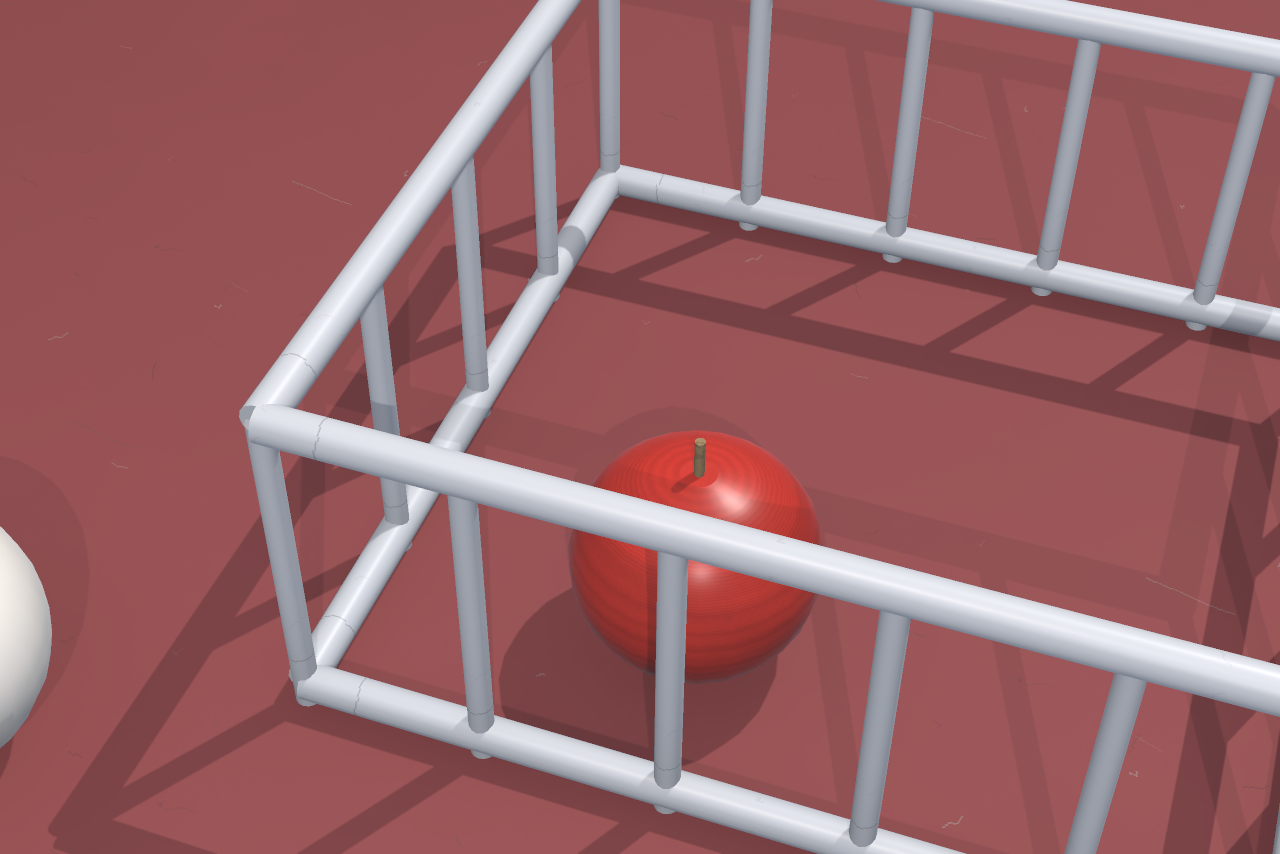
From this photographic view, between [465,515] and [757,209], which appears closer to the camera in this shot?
[465,515]

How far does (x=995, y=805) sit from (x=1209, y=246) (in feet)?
0.609

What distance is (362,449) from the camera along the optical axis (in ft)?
1.285

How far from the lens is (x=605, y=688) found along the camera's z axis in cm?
46.8

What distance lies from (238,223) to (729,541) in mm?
276

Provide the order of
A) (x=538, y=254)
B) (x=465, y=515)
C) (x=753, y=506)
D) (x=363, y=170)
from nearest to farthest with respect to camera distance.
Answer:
(x=465, y=515)
(x=753, y=506)
(x=538, y=254)
(x=363, y=170)

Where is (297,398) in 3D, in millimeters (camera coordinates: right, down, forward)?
(-72, -6, 407)

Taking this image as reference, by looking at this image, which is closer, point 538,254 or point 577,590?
point 577,590

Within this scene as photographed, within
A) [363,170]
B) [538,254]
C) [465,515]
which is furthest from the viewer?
[363,170]

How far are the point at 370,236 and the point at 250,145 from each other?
201 millimetres

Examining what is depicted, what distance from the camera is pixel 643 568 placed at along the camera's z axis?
43.4 cm

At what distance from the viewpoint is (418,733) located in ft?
1.484

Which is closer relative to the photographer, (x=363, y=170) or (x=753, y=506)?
(x=753, y=506)

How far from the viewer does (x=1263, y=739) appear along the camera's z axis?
18.04 inches

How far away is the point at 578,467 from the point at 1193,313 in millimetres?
184

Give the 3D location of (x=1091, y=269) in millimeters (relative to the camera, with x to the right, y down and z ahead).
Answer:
(131, -46, 565)

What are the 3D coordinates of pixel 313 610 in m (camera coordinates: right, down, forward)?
(-0.081, 0.046, 0.485)

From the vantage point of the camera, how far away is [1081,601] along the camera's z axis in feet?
1.603

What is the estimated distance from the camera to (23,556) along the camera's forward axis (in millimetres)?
438

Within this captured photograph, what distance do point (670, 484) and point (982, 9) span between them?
0.167 m

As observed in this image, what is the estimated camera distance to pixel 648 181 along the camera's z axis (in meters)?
0.596

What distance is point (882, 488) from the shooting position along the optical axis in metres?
0.516

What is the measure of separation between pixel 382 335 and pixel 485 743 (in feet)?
0.317
